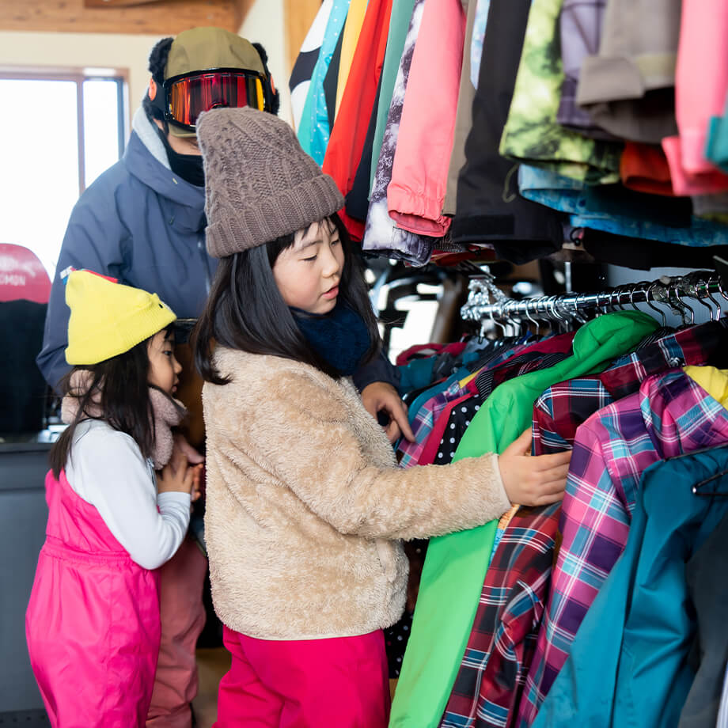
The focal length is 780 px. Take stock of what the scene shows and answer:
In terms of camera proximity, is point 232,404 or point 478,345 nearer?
point 232,404

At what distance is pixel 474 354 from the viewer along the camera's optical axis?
5.69 feet

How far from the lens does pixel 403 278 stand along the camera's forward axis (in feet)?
8.36

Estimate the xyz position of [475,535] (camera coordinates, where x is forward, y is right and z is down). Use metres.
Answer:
(1.13, 0.16, 0.25)

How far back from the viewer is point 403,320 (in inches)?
101

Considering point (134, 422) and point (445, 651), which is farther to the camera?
point (134, 422)

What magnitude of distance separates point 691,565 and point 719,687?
11 centimetres

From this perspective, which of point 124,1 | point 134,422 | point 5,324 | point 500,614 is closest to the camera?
point 500,614

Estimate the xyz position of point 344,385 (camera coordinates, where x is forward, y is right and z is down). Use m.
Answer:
(1.39, -0.03, 0.04)

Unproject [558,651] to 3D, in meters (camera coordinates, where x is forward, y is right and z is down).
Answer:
(0.91, 0.23, 0.33)

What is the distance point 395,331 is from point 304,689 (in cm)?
150

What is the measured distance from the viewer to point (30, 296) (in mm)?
2441

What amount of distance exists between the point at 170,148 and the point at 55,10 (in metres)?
3.90

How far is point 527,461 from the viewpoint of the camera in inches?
41.2

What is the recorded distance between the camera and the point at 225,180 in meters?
1.28

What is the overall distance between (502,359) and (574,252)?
23 cm

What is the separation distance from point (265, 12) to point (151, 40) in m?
1.40

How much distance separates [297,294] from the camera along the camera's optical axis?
1.33 m

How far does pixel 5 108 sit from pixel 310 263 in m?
4.79

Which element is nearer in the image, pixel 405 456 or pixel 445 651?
pixel 445 651

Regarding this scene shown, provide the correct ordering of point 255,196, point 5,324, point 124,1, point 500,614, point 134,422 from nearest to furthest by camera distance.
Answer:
point 500,614, point 255,196, point 134,422, point 5,324, point 124,1

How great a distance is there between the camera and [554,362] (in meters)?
1.22

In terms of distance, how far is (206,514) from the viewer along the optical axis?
140 cm
